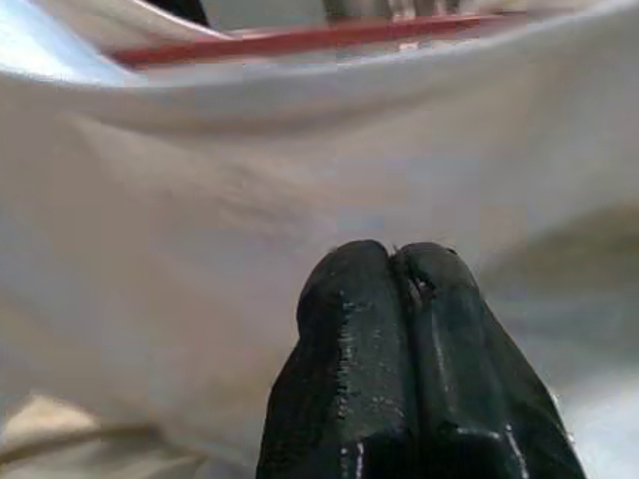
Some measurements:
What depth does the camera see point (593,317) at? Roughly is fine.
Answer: about 8 in
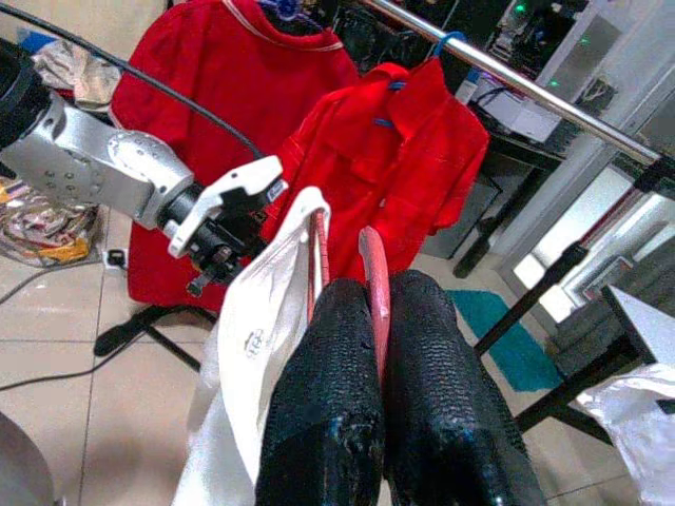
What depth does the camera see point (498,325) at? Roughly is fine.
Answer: about 31 in
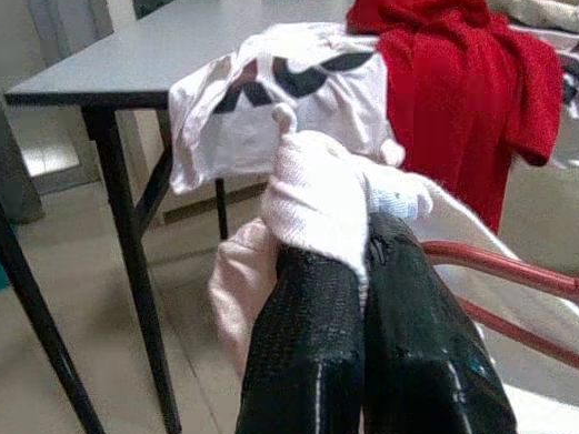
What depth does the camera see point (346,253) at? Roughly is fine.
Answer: about 3 in
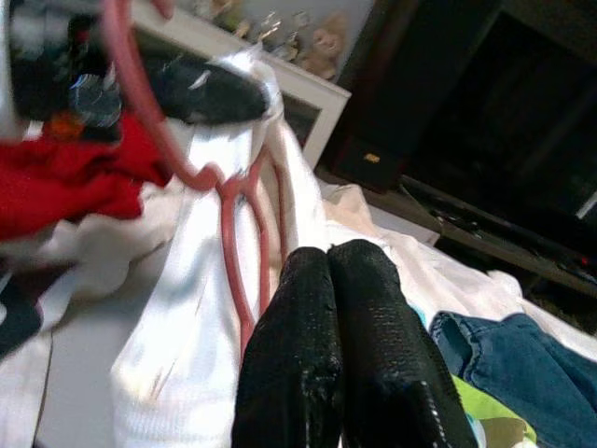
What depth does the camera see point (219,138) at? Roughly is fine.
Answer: about 8 in
